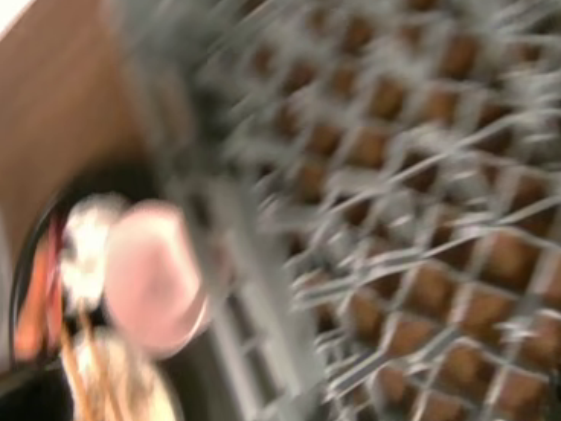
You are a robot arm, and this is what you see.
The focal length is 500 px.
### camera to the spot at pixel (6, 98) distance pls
~62.1 cm.

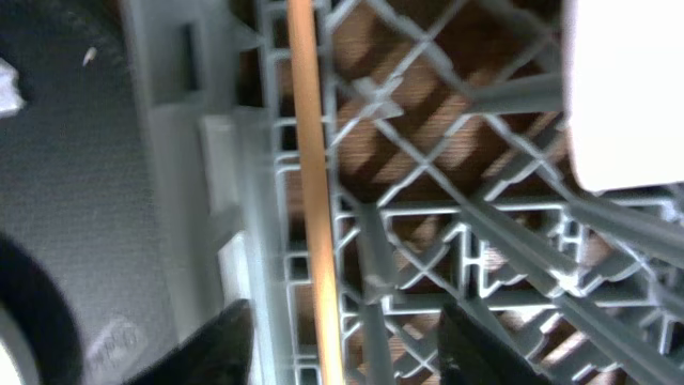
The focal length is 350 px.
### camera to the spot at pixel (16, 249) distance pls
~20.0 cm.

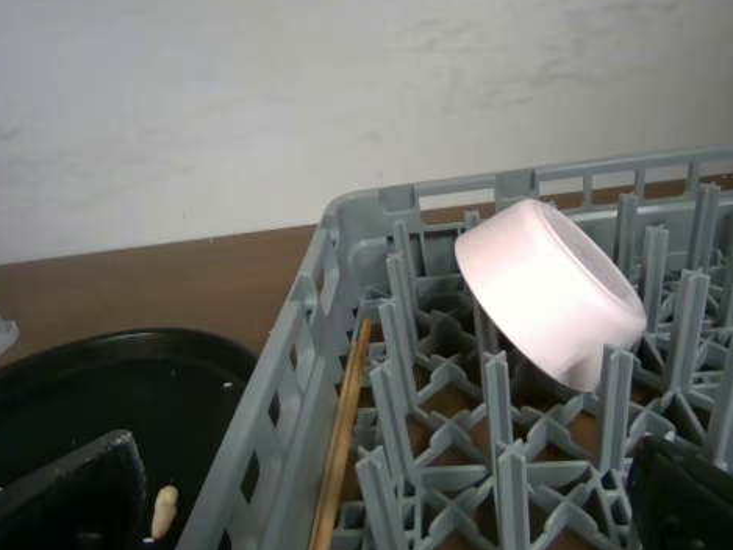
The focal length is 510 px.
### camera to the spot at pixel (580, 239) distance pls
~29.5 cm.

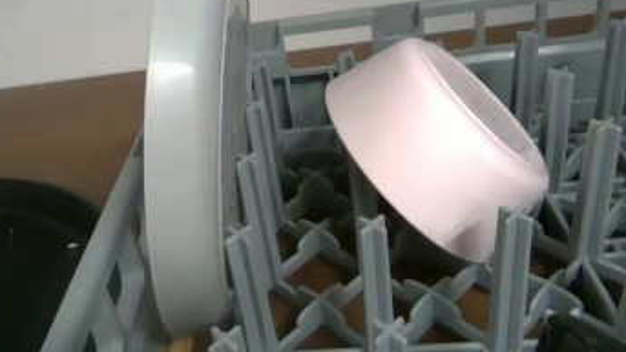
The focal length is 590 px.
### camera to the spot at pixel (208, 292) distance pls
~22.3 cm.

